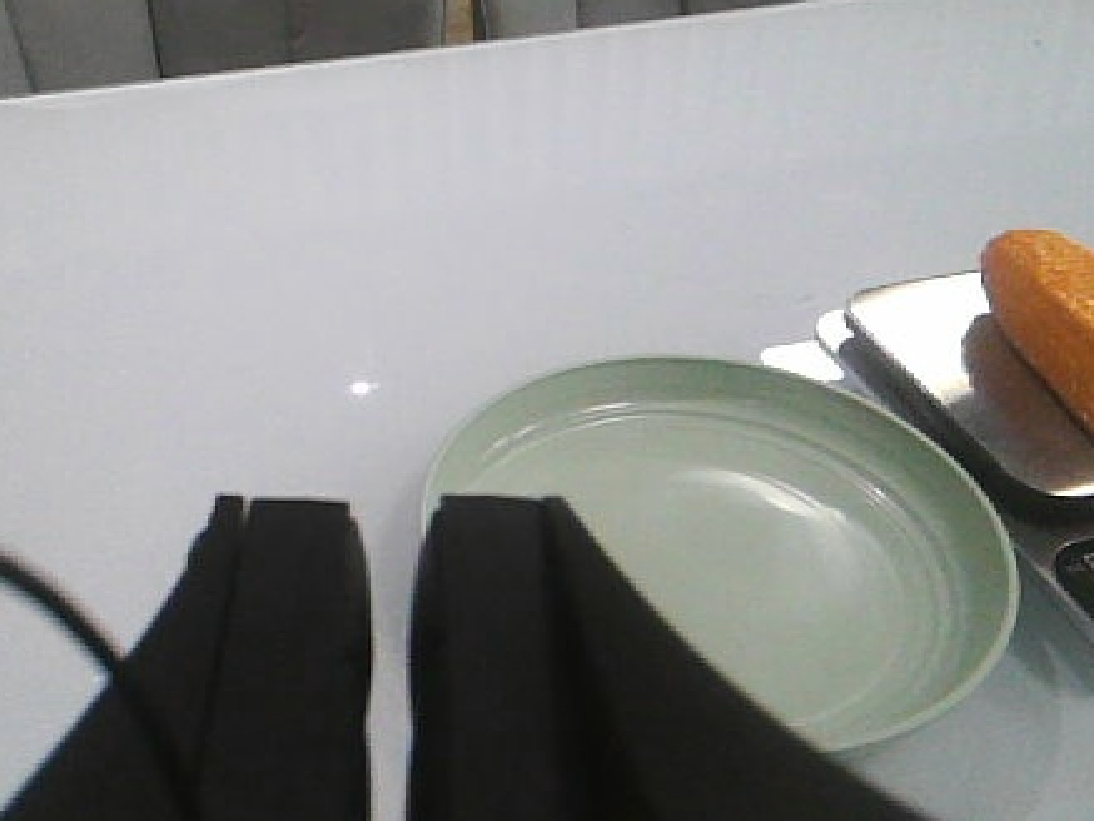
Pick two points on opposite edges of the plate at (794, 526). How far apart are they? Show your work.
Actual span ≈ 19.7 cm
Opposite edges: (521, 387), (995, 662)
Span in the image = √((995 - 521)² + (662 - 387)²) = 548 px
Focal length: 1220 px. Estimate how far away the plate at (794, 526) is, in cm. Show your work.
Distance = focal length × actual span / span in the image = 1220 × 19.7 / 548 = 43.9 cm
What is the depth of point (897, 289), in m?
0.530
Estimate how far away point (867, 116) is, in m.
0.780
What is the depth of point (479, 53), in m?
0.915
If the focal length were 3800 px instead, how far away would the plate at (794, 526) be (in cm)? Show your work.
Distance = focal length × actual span / span in the image = 3800 × 19.7 / 548 = 136.6 cm
